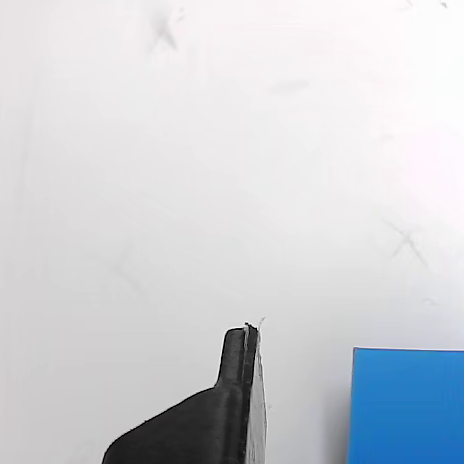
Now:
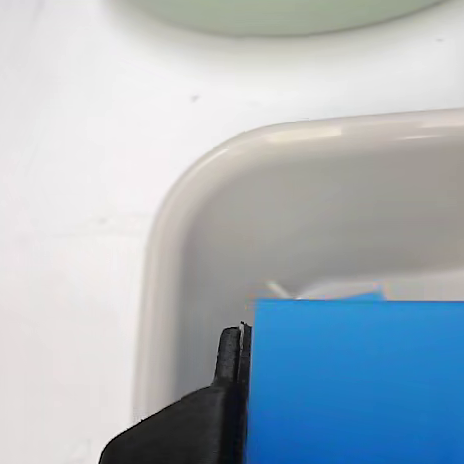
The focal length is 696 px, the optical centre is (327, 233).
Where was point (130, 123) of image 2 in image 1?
out of view
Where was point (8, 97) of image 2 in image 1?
out of view
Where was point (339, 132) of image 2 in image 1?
out of view
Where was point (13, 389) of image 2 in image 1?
out of view
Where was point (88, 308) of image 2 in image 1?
out of view
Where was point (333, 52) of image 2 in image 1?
out of view
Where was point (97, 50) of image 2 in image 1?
out of view
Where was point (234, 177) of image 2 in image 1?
out of view
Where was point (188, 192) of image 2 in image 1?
out of view
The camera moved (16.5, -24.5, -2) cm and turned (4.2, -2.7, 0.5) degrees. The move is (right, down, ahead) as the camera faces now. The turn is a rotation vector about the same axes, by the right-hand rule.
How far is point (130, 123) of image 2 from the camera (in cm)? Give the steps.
In image 1: out of view, so can't triangulate
Estimated depth: about 37.9 cm
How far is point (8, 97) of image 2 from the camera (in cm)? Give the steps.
In image 1: out of view, so can't triangulate
Estimated depth: about 40.5 cm
